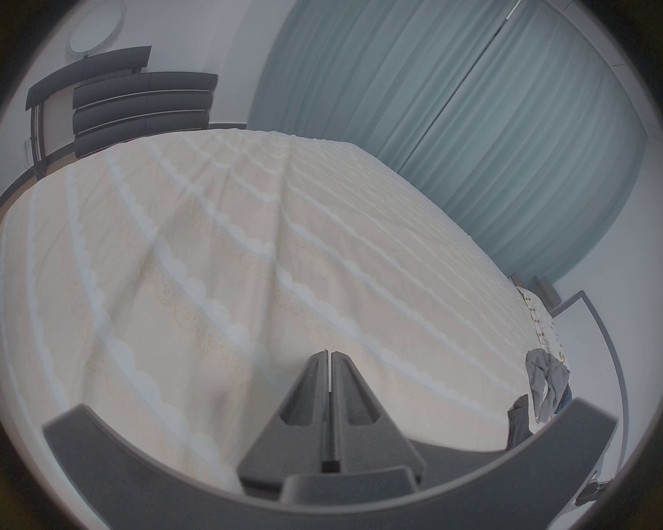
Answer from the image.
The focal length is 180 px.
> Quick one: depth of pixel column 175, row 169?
That's 8 inches.
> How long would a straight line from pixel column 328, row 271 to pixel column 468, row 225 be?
Around 56 inches.
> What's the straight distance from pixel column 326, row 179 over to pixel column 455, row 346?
Just about 16 inches.
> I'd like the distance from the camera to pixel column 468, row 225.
44 inches, roughly.
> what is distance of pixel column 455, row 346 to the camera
9 inches from the camera.
